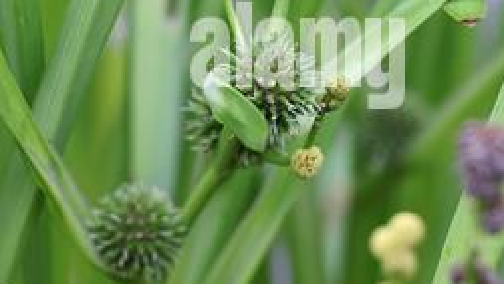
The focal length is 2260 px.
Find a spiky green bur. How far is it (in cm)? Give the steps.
Pixel: (264, 90)
Opposite edges: (187, 134), (314, 66)
Size in the image = √((314 - 187)² + (134 - 66)²) = 144 px
Real size ≈ 2.5 cm
Distance = focal length × real size / size in the image = 2260 × 2.5 / 144 = 39.2 cm
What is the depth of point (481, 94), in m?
0.55
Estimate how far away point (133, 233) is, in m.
0.43
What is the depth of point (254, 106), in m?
0.39
